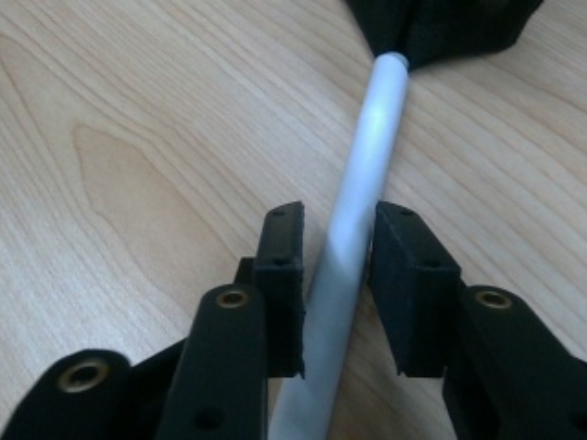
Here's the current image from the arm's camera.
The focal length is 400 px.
From this vantage point, how far off is the spot at (373, 209)? In cm, please.
approximately 9.9 cm

What is the depth value of the pen at (369, 156)? In cm, please.
approximately 10.2 cm

Guess how far the spot at (189, 228) is from the lens. In cm, please.
approximately 11.9 cm

